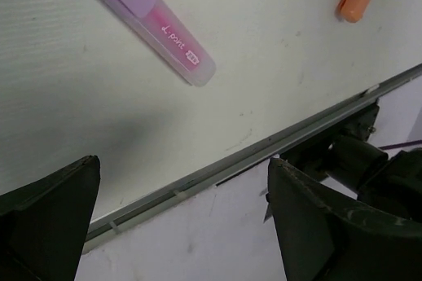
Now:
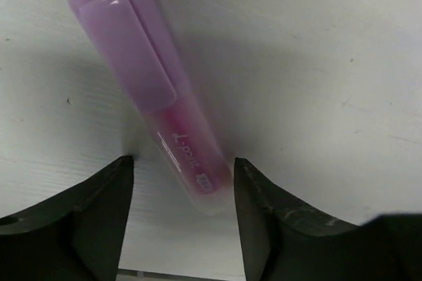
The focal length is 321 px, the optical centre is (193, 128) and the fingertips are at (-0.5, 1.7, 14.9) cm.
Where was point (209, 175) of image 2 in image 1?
[193, 50]
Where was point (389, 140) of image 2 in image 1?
out of view
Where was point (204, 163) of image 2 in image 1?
[186, 42]
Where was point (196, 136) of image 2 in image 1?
[175, 23]
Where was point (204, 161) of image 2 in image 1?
[186, 40]
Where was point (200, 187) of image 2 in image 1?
[191, 62]
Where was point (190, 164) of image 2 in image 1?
[179, 46]
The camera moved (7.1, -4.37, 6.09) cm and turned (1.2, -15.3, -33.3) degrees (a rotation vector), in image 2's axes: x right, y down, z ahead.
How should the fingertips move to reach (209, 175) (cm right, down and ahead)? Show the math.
Match in image 1: (193, 50)
Lens distortion: small
Without the rotation = (193, 50) rotated by (-1.2, 15.3, 33.3) degrees = (320, 91)
Disparity in x = 320 - 209 = 111 px
Pixels from centre = 320 - 193 = 127 px
Depth = (focal length * move right - pixels from centre * move ahead) / disparity = (321 * 7.1 - 127 * 6.09) / 111 = (2279.1 - 773.43) / 111 = 1505.67 / 111 = 13.6 cm
Right of the camera = (x - centre x) * depth / focal length = (209 - 193) * 13.6 / 321 = 0.7 cm
Down from the camera = (y - centre y) * depth / focal length = (175 - 128) * 13.6 / 321 = 2.0 cm
Offset = (right, down, depth) - fingertips = (0.7, 2.0, 13.6) - (-0.5, 1.7, 14.9) = (1.2, 0.3, -1.3) cm
Between the fingers? yes
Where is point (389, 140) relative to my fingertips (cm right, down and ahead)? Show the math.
Match in image 1: out of view, so can't triangulate
Estimated depth ≈ 14.8 cm
Right of the camera = (x - centre x) * depth / focal length = (389 - 193) * 14.8 / 321 = 9.0 cm
Down from the camera = (y - centre y) * depth / focal length = (140 - 128) * 14.8 / 321 = 0.6 cm
Offset = (right, down, depth) - fingertips = (9.0, 0.6, 14.8) - (-0.5, 1.7, 14.9) = (9.5, -1.1, -0.1) cm
Between the fingers? no
